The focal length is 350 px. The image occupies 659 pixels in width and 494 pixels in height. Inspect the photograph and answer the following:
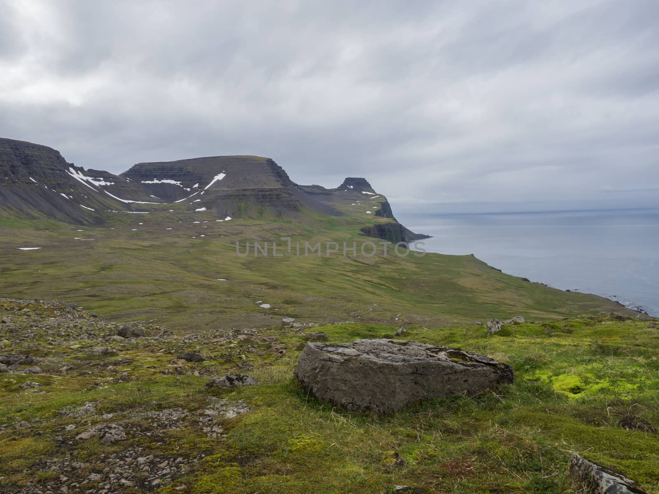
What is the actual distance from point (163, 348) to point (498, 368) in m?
23.8

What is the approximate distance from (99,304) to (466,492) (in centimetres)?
7171

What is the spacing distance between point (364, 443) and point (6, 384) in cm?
1740

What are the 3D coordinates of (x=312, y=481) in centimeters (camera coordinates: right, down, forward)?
(-42, 575, 848)

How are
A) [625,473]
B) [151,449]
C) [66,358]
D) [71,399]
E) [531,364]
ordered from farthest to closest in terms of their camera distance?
[66,358] > [531,364] > [71,399] > [151,449] > [625,473]

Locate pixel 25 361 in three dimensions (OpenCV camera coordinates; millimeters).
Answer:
(-18720, 7060, 21328)

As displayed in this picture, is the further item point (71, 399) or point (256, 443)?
point (71, 399)

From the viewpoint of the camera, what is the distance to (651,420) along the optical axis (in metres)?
10.1

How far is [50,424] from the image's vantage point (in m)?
11.5

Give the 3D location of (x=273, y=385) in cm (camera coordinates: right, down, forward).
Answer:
(-251, 616, 1545)

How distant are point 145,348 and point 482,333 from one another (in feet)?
89.9

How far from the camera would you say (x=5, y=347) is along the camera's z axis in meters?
25.4

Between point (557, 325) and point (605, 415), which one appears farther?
point (557, 325)

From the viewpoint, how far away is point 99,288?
79000mm

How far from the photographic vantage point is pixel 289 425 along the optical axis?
11453 millimetres

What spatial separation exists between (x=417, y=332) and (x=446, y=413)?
26.9 meters

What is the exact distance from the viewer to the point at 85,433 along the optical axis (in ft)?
35.2

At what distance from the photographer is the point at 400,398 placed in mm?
13492

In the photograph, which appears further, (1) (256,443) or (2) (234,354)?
(2) (234,354)

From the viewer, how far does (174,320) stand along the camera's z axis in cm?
5184

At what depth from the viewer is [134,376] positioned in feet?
62.0

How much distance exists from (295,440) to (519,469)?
6015mm

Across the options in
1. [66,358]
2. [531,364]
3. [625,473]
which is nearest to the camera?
[625,473]
